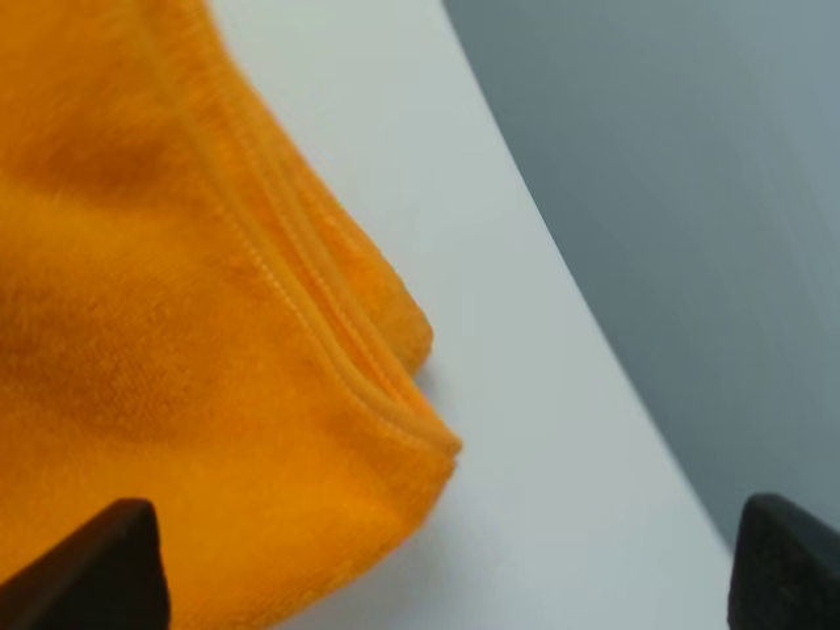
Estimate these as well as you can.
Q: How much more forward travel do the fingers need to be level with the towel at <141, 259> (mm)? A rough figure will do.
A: 107 millimeters
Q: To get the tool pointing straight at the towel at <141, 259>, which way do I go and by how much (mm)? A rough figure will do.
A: 74 millimeters left and 5 millimeters up
